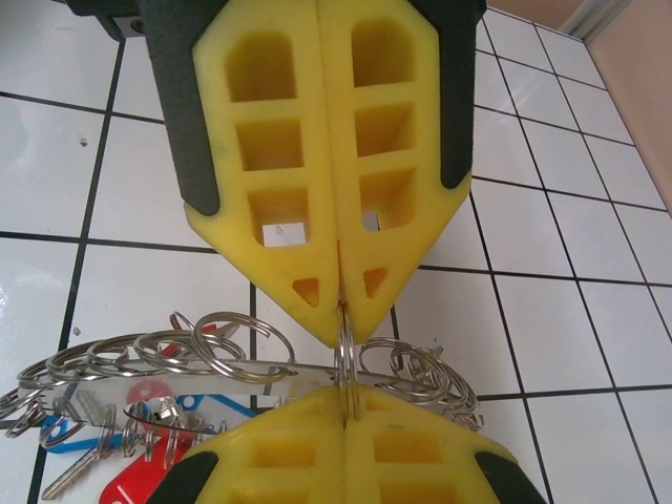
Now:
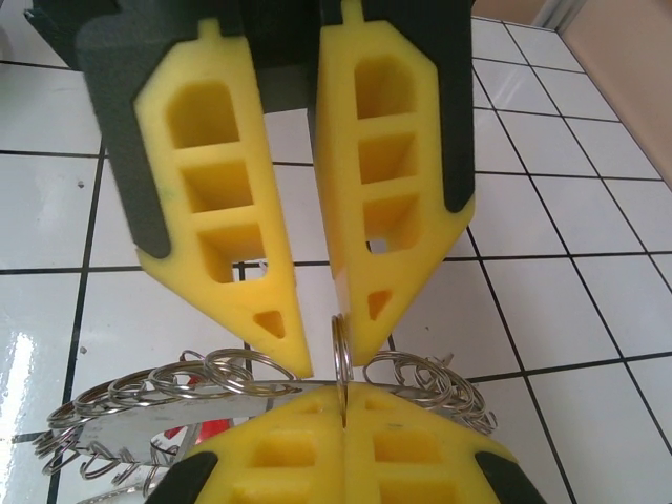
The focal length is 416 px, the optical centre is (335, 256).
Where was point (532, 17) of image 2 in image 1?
[562, 22]
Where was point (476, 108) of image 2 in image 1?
[498, 112]
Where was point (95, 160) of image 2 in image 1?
[100, 115]
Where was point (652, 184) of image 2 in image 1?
[658, 214]
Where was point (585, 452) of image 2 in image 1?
[573, 479]
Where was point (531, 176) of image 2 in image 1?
[547, 192]
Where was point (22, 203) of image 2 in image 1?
[15, 155]
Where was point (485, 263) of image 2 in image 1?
[496, 277]
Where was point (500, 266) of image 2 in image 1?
[510, 282]
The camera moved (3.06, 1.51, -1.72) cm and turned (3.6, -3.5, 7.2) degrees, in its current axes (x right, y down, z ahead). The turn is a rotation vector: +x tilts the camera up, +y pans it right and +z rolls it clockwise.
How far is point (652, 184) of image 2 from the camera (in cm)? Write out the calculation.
Same point in image 1: (658, 214)
Lens distortion: small
With the camera's turn undone = (658, 214) rotated by (-3.6, 3.5, -7.2) degrees = (691, 195)
Shift in x = 691 - 652 = 39 px
Pixels from centre = 691 - 335 = 356 px
Depth = (focal length × move right - pixels from centre × move ahead) / shift = (416 × 3.06 - 356 × (-1.72)) / 39 = (1272.96 - (-612.32)) / 39 = 1885.28 / 39 = 48.3 cm
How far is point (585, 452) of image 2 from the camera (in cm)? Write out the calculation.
Same point in image 1: (573, 479)
Lens distortion: small
With the camera's turn undone = (573, 479) rotated by (-3.6, 3.5, -7.2) degrees = (648, 488)
Shift in x = 648 - 585 = 63 px
Pixels from centre = 648 - 335 = 313 px
Depth = (focal length × move right - pixels from centre × move ahead) / shift = (416 × 3.06 - 313 × (-1.72)) / 63 = (1272.96 - (-538.36)) / 63 = 1811.32 / 63 = 28.8 cm
